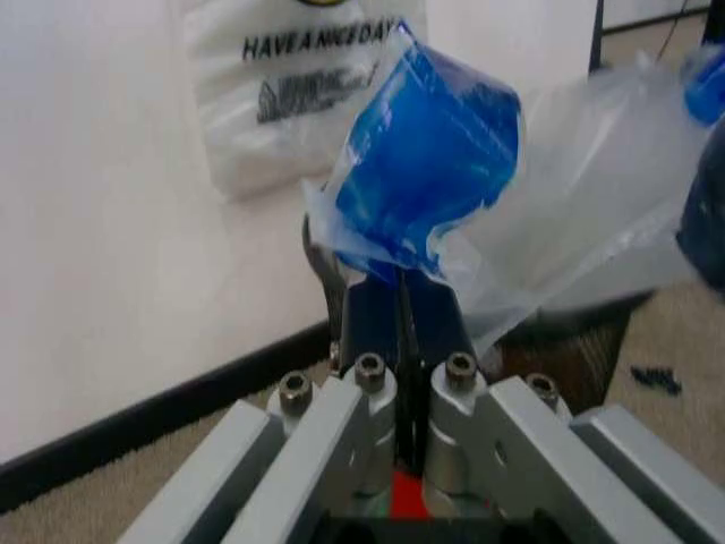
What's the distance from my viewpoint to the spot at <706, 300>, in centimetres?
around 58.4 cm
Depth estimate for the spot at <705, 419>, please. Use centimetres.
around 43.5 cm
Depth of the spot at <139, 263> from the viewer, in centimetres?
around 42.7 cm
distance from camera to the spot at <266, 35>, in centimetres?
around 39.3 cm
